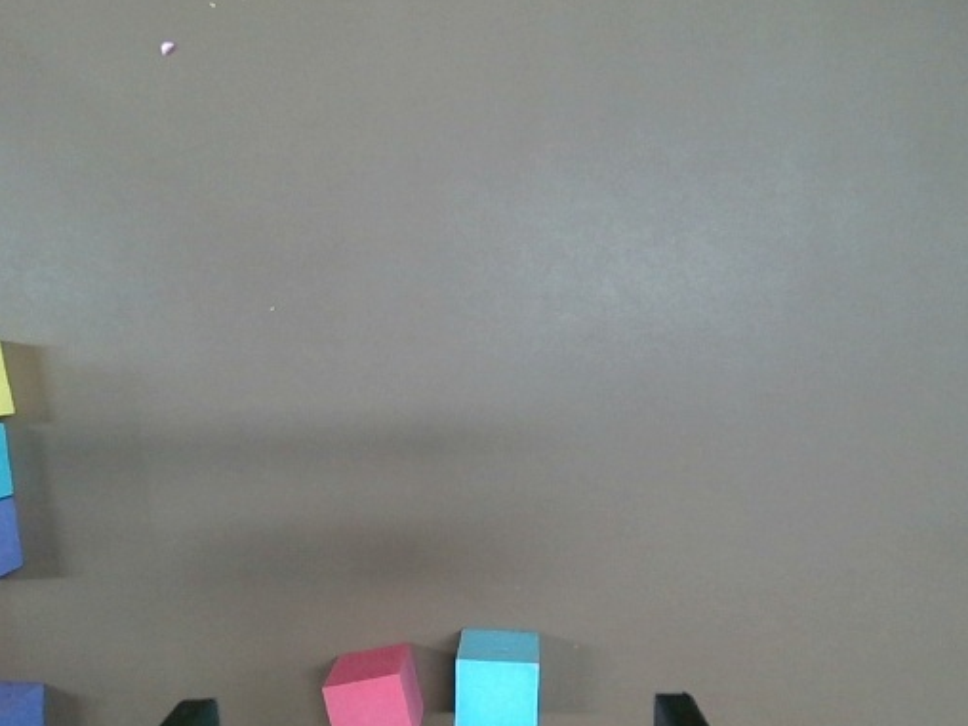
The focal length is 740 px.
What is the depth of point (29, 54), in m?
0.542
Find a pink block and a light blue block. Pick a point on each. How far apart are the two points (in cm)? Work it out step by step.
Pink block: at (372, 690), depth ≈ 54.5 cm
Light blue block: at (498, 662), depth ≈ 54.3 cm
Offset in the image plane ≈ 9.6 cm
Depth offset = 54.5 − 54.3 = 0.2 cm
Total distance = √(offset in the image plane² + depth offset²) = √(9.6² + 0.2²) = 9.6 cm
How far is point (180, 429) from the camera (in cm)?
58.0
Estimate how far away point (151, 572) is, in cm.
59.8
